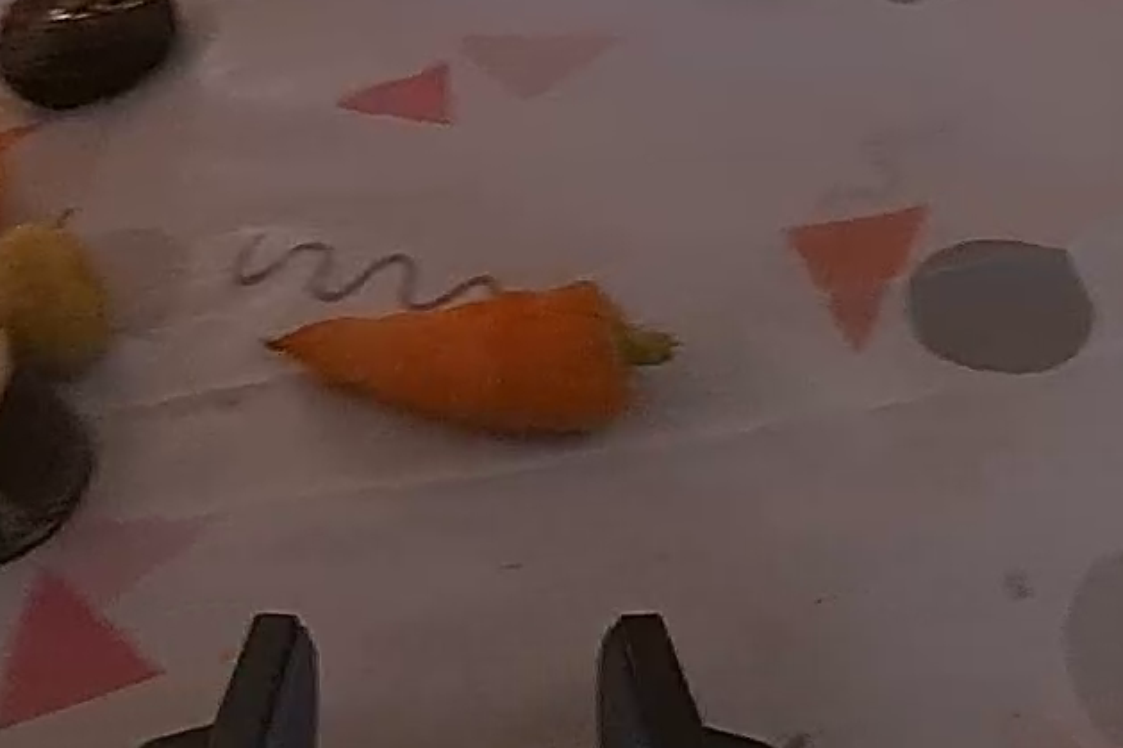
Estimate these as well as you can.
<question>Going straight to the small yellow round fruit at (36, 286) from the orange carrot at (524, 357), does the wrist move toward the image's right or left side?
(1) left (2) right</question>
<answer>1</answer>
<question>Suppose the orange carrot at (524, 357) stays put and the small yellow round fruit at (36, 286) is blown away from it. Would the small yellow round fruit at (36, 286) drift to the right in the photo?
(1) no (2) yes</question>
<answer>1</answer>
